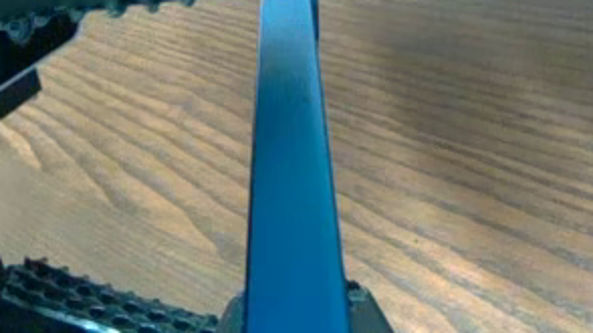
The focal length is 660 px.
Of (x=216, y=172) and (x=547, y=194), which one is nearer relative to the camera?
(x=547, y=194)

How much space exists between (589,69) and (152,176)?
0.239 metres

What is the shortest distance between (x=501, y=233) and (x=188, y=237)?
0.163m

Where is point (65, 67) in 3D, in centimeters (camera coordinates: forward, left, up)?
(45.7, 16.4, 7.1)

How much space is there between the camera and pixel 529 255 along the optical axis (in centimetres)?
27.4

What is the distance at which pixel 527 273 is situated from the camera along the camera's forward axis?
273 mm

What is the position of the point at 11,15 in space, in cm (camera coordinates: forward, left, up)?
(6.2, 2.8, 1.5)

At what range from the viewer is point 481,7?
323mm

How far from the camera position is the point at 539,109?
29.2 centimetres

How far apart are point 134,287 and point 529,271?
8.07 inches

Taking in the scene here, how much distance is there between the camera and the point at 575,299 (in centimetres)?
26.1

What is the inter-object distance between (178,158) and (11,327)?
0.778 ft

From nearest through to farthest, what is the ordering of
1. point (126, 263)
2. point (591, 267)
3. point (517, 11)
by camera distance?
point (591, 267) → point (517, 11) → point (126, 263)

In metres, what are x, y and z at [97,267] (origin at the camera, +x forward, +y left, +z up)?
(0.378, 0.113, -0.057)

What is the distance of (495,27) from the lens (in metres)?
0.315

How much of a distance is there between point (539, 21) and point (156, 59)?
0.764 feet

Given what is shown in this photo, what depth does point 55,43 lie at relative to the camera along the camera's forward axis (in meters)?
0.176

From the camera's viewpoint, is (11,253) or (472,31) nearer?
(472,31)

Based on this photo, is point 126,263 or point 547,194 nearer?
point 547,194

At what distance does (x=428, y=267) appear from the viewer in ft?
0.956

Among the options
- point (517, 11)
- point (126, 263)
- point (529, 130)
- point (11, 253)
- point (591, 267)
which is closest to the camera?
point (591, 267)

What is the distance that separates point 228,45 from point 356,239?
150 millimetres

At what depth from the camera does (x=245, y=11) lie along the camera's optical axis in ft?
1.296
